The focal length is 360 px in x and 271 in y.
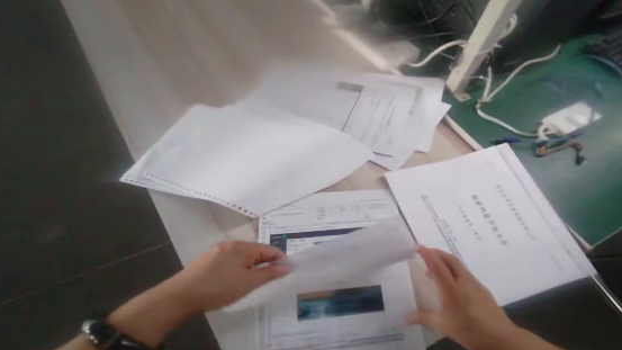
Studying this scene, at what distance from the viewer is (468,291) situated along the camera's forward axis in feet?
1.216

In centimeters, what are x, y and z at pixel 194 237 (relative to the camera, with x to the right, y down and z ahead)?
(-16.0, 11.5, 55.9)

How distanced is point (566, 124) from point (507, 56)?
0.674ft

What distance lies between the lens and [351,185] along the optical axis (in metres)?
0.579

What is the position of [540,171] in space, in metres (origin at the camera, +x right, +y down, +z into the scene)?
(0.393, -0.006, 0.552)

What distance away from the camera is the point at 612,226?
517 mm

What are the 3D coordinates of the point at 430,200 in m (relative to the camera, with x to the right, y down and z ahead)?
(0.196, 0.055, 0.563)

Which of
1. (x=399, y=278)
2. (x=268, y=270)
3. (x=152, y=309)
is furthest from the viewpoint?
(x=399, y=278)

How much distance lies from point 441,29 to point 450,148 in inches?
13.32

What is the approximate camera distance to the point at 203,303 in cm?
32.2

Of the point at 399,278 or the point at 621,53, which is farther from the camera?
the point at 621,53

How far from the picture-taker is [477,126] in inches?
24.15

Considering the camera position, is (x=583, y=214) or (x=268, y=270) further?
(x=583, y=214)

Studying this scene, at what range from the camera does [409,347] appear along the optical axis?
46.7cm

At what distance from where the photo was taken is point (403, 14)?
72.7 centimetres

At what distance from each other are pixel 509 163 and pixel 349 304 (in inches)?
15.41

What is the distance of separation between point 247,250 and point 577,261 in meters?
0.486

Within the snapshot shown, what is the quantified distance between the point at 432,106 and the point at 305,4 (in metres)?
0.437

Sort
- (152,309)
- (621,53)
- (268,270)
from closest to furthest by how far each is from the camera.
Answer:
(152,309) → (268,270) → (621,53)

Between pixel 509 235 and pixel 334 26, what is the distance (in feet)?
2.091

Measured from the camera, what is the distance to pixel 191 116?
671 millimetres

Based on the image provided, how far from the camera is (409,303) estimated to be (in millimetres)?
496
